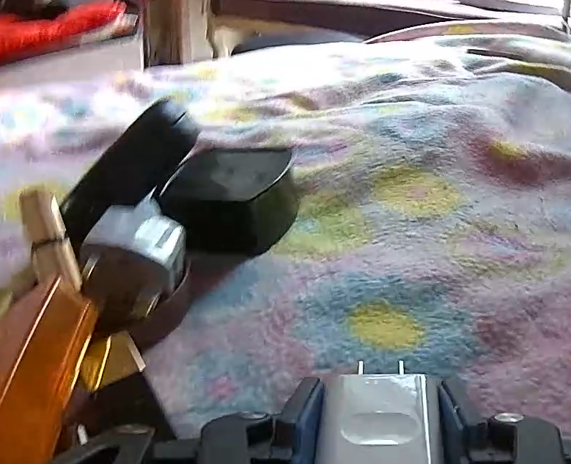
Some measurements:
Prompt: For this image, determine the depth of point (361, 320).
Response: 20.0 cm

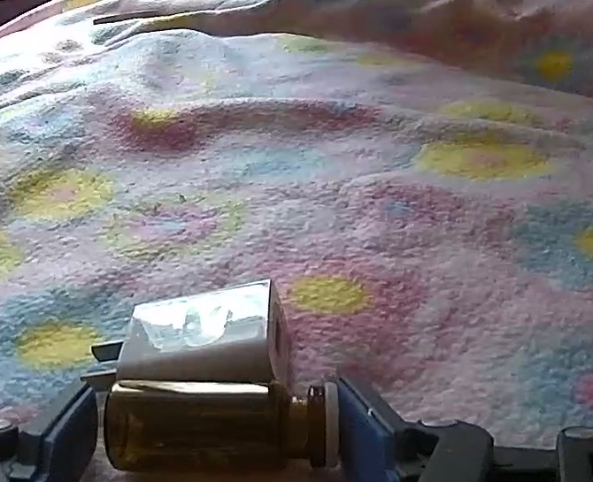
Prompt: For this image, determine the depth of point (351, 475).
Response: 12.4 cm

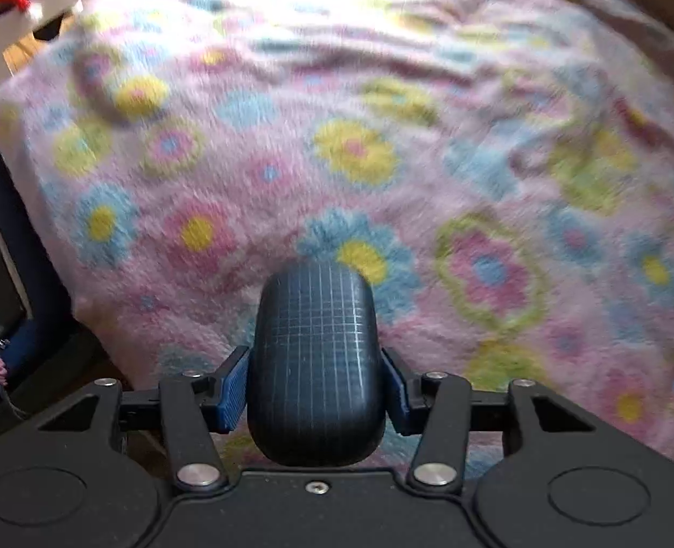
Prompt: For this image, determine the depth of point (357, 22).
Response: 34.3 cm

